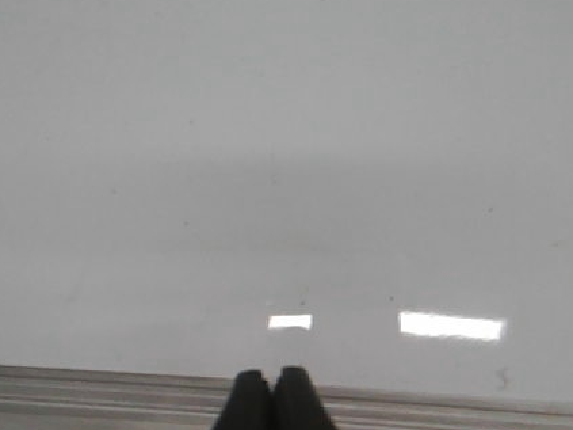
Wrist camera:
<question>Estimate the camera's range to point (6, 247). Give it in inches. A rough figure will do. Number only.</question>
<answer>7</answer>
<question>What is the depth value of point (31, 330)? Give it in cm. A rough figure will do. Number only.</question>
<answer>18</answer>
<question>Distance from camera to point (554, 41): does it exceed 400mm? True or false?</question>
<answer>False</answer>
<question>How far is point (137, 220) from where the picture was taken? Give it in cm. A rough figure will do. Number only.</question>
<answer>18</answer>
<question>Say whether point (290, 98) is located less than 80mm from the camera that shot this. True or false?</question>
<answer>False</answer>
